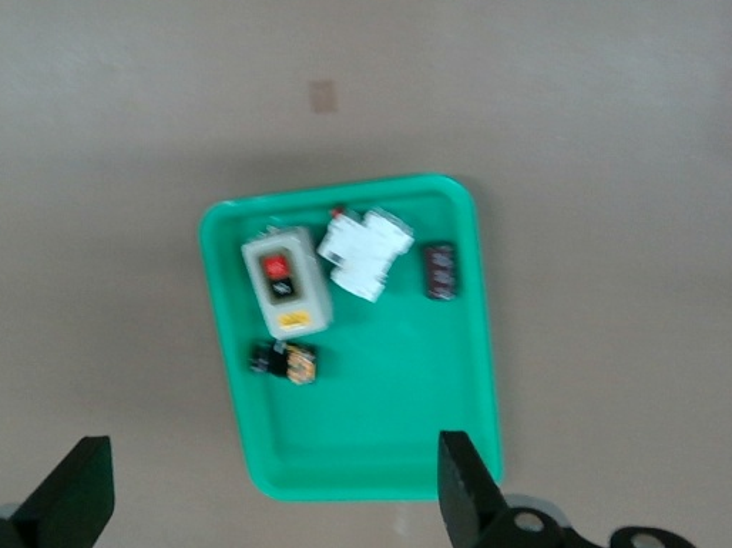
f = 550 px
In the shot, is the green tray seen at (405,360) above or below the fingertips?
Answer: above
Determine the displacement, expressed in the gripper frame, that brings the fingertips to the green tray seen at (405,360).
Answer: 10.2 centimeters to the right, 9.9 centimeters down, 38.7 centimeters forward
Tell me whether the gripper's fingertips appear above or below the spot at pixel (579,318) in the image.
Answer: below
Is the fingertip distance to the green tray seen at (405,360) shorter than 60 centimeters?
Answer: yes
